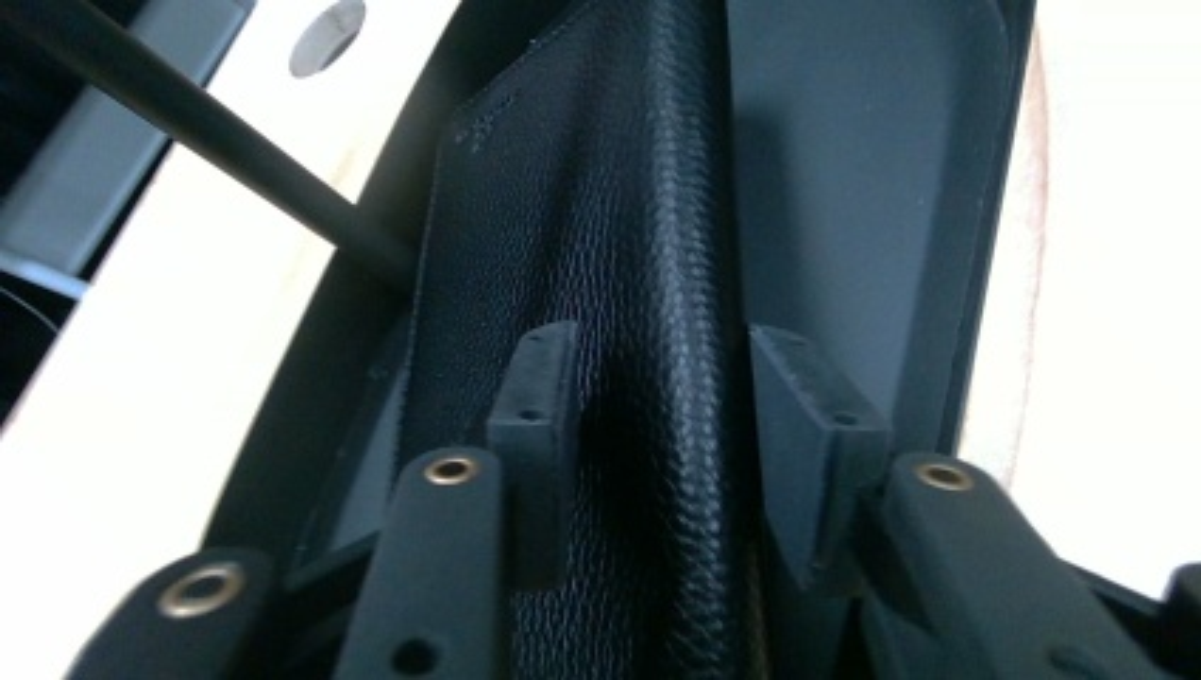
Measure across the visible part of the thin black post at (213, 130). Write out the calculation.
True span ≈ 1.1 cm
Opposite edges: (199, 152), (228, 110)
Span in pixels = √((228 - 199)² + (152 - 110)²) = 51 px
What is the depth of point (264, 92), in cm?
30.0
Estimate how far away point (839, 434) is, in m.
0.069
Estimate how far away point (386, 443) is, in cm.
17.6
